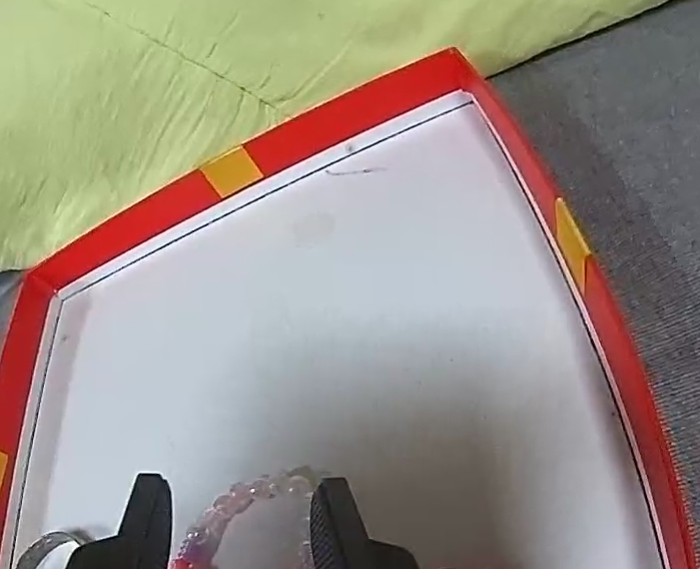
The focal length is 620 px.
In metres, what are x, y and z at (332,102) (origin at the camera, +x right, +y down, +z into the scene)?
(-0.006, -0.084, 0.278)

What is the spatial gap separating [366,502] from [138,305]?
173mm

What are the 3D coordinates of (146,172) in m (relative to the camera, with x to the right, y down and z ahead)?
(-0.117, -0.067, 0.342)

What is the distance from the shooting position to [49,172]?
0.336 m

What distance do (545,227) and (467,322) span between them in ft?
0.149

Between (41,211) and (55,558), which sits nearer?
(55,558)

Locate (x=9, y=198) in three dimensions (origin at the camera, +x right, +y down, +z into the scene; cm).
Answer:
(-21.1, -5.8, 34.2)

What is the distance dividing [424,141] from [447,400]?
13.0 centimetres

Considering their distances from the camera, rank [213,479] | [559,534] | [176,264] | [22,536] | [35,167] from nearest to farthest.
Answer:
[559,534]
[213,479]
[22,536]
[176,264]
[35,167]

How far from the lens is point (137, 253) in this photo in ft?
1.055

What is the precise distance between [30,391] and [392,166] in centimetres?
21.7

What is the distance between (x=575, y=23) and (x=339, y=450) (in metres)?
0.226

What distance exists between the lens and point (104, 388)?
273mm

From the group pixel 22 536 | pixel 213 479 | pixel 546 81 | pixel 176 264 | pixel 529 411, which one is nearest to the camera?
pixel 529 411

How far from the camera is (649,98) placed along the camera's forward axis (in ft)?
0.783

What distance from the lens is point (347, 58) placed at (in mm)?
299

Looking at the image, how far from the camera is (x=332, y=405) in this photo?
208 millimetres

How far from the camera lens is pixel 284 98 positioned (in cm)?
31.3

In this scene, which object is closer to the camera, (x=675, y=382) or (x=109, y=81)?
(x=675, y=382)

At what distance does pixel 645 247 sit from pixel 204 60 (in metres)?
0.231

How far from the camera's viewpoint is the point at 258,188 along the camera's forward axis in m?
0.303

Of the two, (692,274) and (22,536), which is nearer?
(692,274)

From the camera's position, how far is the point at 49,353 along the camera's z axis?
31.4 cm
